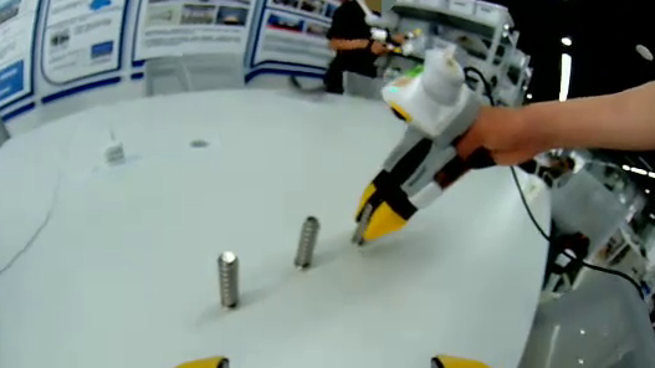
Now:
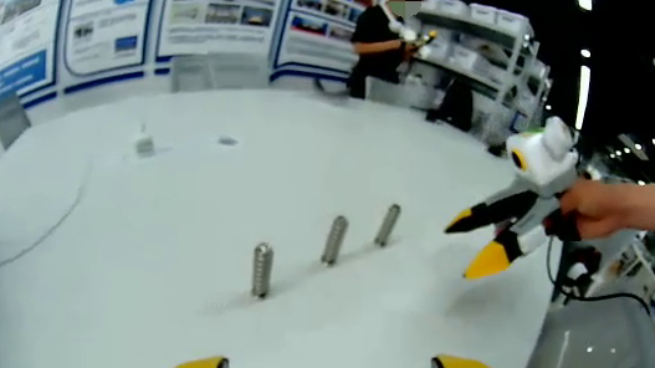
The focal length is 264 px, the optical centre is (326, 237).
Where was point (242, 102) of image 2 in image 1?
[217, 103]
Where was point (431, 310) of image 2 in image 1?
[414, 310]
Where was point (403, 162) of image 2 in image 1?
[381, 156]
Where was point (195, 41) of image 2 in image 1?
[171, 44]
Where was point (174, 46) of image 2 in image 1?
[150, 50]
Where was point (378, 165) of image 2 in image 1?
[355, 161]
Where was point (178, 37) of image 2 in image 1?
[153, 40]
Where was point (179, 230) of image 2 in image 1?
[149, 240]
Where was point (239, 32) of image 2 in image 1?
[214, 33]
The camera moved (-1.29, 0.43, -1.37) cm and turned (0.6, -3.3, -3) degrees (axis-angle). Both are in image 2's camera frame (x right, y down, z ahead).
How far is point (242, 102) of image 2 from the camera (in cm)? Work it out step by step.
Same point in image 1: (217, 103)
Lens distortion: too large to triangulate
Estimated depth: about 74.7 cm
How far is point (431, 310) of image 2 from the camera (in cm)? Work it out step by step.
Same point in image 1: (414, 310)
Lens distortion: too large to triangulate
Estimated depth: about 26.3 cm
